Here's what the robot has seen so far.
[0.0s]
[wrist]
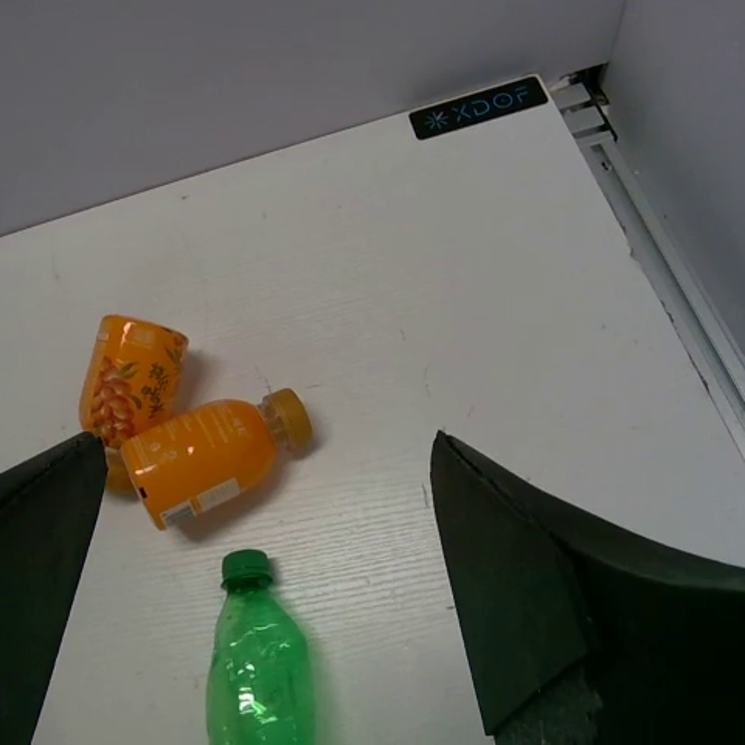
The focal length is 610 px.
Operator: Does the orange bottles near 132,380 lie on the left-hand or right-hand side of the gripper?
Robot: Left
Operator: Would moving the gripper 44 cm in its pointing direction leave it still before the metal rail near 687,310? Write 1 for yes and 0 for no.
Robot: 0
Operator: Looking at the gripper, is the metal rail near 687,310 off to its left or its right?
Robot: Right
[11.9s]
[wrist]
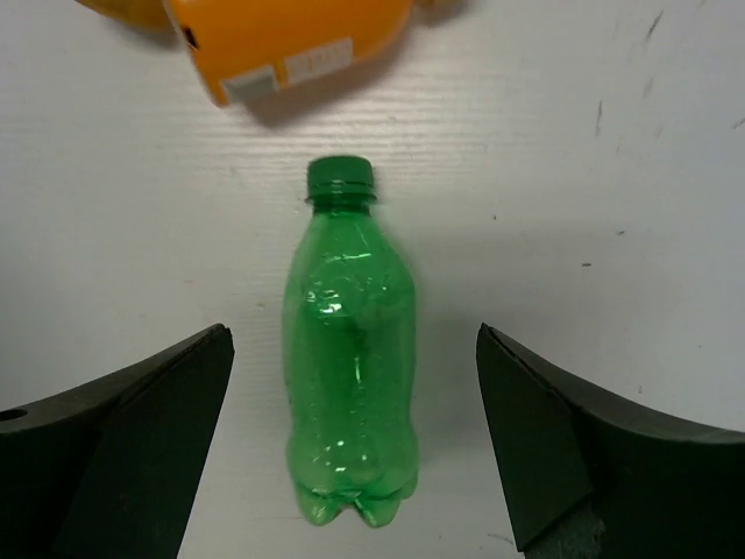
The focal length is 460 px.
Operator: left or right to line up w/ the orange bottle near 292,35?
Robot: Left
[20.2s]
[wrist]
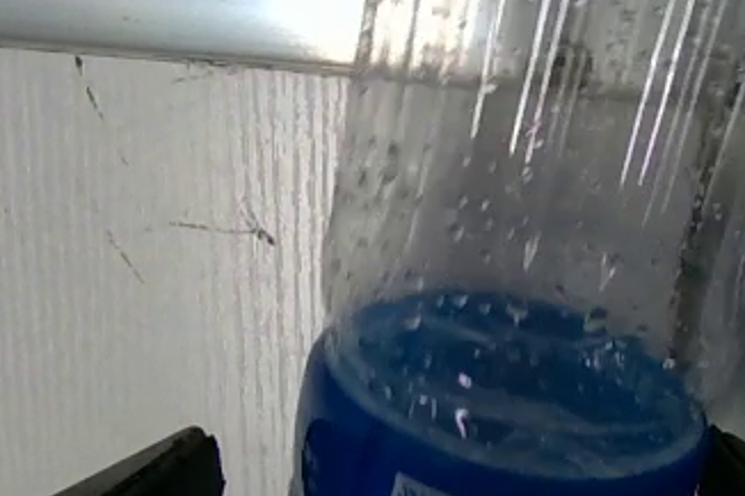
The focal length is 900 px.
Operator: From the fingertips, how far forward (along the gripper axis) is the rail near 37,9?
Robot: 8.0 cm
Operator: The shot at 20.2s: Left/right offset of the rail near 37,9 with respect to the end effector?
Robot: Left by 8.4 cm
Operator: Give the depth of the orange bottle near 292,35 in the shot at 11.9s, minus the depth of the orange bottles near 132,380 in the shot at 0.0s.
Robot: -25.1 cm
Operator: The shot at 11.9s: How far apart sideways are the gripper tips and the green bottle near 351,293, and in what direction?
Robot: Left by 0.4 cm
